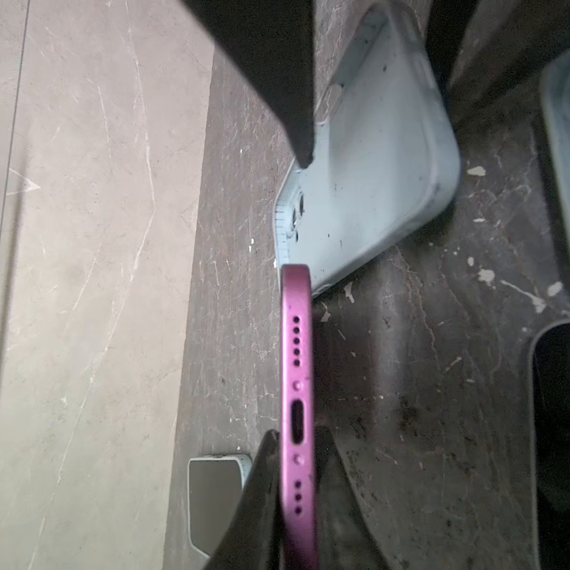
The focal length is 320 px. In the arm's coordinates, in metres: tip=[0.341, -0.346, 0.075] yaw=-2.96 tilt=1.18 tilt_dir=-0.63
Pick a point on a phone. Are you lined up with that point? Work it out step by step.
Phone: pixel (298, 375)
Spot straight below the gripper: (431, 431)
Error right in the picture ≈ 0.023 m (as if seen from straight overhead; perspective puts the point's pixel left of the landing spot)
Error up in the picture ≈ 0.022 m
Picture right, in the arm's axes = (cos(yaw), sin(yaw)) = (cos(-2.96), sin(-2.96)) = (-0.984, -0.181)
Picture up, in the arm's axes = (-sin(yaw), cos(yaw)) = (0.181, -0.984)
Move = error right × picture right + error up × picture up = 0.023 × (-0.984, -0.181) + 0.022 × (0.181, -0.984) = (-0.019, -0.026) m
Target = tip + move = (0.341, -0.346) + (-0.019, -0.026) = (0.322, -0.372) m
Distance to move = √((-0.019)² + (-0.026)²) = 0.032 m
Lined up (within 0.02 m)? 0.032 ≥ 0.02, so no
